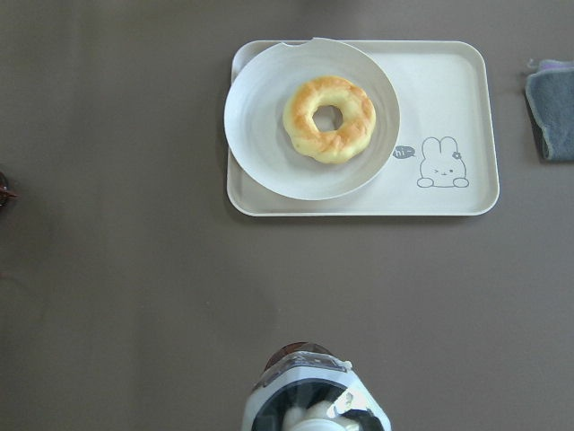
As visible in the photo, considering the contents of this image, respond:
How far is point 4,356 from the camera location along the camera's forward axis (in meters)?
0.439

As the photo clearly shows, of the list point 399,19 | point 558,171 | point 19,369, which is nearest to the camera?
point 19,369

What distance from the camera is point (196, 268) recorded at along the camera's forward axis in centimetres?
46.1

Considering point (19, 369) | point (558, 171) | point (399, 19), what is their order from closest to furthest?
point (19, 369)
point (558, 171)
point (399, 19)

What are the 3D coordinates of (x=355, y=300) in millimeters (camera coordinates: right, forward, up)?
(74, 453, -89)

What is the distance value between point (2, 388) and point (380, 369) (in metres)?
0.396

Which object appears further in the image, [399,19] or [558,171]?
[399,19]

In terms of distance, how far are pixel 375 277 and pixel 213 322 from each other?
182mm

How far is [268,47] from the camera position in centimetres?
51.5

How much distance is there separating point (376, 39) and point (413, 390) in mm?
411

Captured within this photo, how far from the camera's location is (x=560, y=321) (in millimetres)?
449

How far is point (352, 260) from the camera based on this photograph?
46.3 cm

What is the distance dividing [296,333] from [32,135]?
1.266 feet

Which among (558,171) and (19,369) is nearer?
(19,369)

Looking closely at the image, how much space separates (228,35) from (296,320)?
35.7 centimetres

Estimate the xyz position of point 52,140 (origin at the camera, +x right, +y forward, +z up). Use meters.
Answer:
(-0.278, 0.493, 0.092)

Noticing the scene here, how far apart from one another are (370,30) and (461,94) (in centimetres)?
13.8

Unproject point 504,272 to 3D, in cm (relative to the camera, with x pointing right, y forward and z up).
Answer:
(24.0, 46.0, -6.0)

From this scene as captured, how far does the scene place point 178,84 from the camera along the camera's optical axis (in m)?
0.509

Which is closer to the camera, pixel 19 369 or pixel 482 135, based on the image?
pixel 19 369

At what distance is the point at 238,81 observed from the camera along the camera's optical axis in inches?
18.97

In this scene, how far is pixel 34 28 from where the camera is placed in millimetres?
526

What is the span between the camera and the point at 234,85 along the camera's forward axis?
47.9cm
